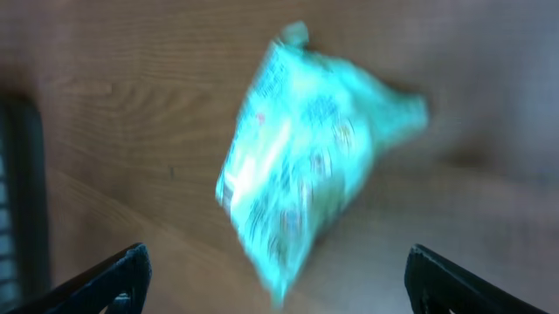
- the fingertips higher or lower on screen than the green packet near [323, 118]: lower
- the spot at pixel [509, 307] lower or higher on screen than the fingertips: lower
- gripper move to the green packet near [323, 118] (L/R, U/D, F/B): 0.021 m right, 0.033 m up and 0.054 m forward
